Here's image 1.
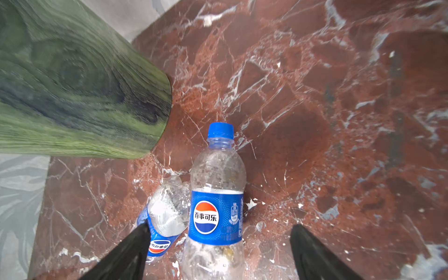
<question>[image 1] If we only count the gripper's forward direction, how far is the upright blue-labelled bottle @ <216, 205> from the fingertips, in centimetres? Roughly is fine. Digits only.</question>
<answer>4</answer>
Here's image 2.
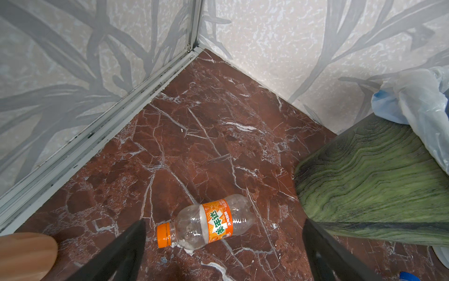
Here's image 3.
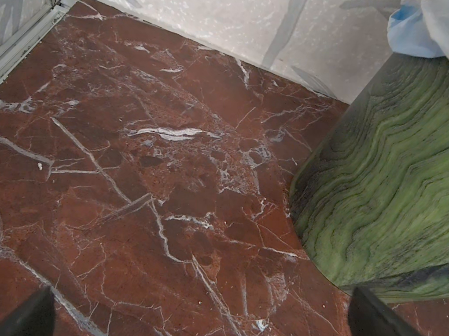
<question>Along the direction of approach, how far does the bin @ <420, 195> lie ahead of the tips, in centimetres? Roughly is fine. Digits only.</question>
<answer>11</answer>
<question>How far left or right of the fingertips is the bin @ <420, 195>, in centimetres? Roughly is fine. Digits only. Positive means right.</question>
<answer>16</answer>
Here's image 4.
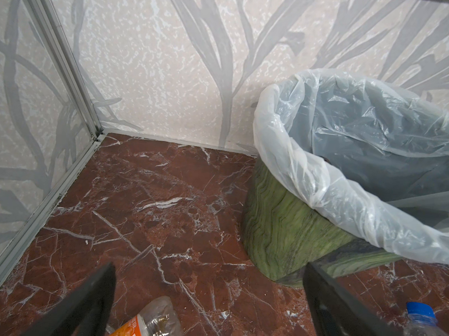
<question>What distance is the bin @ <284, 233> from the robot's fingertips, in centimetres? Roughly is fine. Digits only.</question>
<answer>17</answer>
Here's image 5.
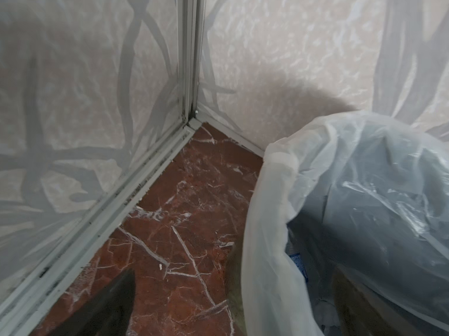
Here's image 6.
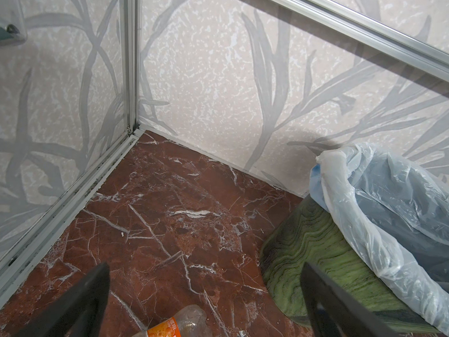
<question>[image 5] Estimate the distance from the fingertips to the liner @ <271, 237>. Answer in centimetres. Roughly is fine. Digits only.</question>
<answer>3</answer>
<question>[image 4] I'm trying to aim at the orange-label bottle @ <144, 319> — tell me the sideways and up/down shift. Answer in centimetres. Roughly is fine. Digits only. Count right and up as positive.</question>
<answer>-9, -20</answer>
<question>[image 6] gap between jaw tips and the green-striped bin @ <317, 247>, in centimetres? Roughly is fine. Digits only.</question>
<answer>25</answer>
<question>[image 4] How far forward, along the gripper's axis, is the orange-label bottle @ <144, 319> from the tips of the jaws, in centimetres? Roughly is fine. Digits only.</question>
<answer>8</answer>
